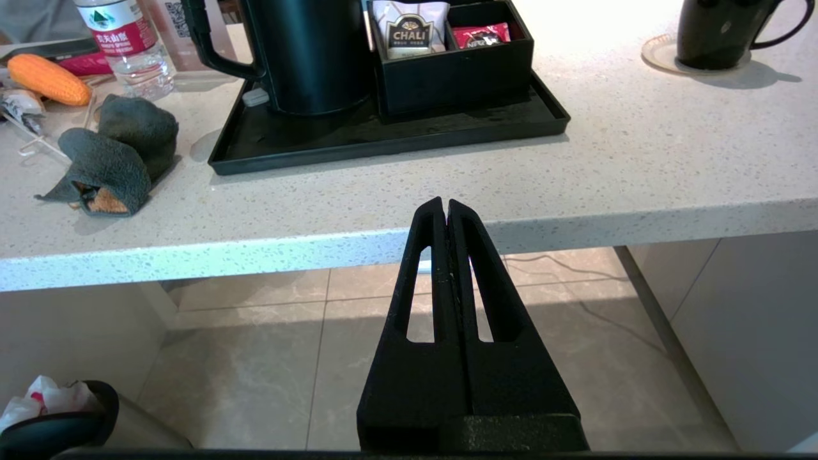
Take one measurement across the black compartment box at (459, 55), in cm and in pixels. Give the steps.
Real size ≈ 17.1 cm
Endpoints: (375, 59), (532, 53)
Size in the image = √((532 − 375)² + (59 − 53)²) = 157 px
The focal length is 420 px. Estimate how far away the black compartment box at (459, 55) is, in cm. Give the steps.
Depth = focal length × real size / size in the image = 420 × 17.1 / 157 = 45.7 cm
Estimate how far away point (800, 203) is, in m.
0.336
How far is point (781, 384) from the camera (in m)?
0.834
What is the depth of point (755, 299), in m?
0.881
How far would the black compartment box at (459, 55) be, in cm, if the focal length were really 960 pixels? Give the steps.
Depth = focal length × real size / size in the image = 960 × 17.1 / 157 = 104.6 cm
